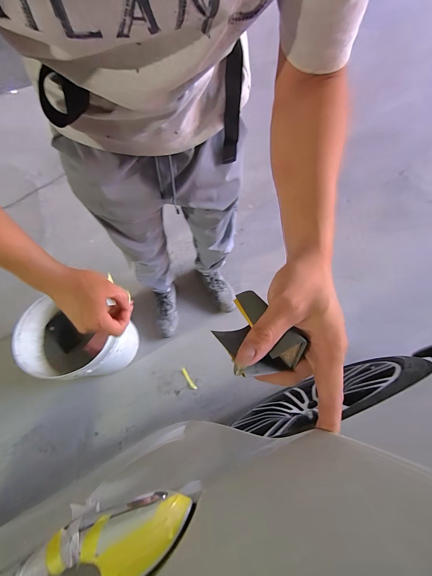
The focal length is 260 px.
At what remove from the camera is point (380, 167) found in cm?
152.8

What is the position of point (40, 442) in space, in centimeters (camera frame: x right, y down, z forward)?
(-69.3, 61.1, 102.6)

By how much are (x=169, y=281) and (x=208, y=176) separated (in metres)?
0.567

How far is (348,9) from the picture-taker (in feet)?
0.729

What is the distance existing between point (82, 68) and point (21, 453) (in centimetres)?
131.1

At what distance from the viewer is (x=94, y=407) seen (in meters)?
1.073

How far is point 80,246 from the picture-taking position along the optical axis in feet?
4.307

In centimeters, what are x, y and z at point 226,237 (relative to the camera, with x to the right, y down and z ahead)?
(3.2, -16.0, 83.1)

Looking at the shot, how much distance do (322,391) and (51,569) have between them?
22.6 centimetres

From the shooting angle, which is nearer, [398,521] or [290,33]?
[290,33]

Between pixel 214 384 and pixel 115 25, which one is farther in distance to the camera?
pixel 214 384

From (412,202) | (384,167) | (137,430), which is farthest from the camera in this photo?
(384,167)

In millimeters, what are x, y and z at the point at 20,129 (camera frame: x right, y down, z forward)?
(-1214, -988, 1615)

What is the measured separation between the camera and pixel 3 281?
5.203ft

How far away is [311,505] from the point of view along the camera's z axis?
427 millimetres

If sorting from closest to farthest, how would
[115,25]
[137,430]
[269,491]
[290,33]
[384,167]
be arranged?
1. [115,25]
2. [290,33]
3. [269,491]
4. [137,430]
5. [384,167]

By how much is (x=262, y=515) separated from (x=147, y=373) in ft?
2.447

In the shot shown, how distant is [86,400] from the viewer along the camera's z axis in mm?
1090

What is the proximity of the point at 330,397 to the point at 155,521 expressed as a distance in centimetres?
15.8

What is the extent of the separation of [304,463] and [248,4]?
61.2 cm

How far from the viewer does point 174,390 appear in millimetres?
1059

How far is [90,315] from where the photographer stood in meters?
0.373

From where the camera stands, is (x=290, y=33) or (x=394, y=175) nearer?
(x=290, y=33)
